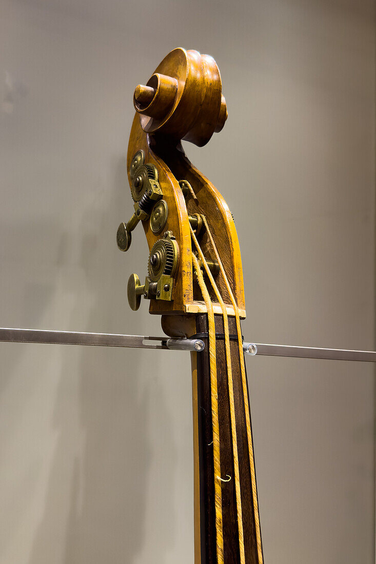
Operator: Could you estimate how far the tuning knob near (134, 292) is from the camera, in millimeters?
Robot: 742mm.
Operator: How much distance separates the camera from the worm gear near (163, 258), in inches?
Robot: 27.0in.
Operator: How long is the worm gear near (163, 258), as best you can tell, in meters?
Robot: 0.049m.
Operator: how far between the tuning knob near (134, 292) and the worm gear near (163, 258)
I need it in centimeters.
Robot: 7.3cm.
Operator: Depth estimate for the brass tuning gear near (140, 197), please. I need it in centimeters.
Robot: 73.3cm.
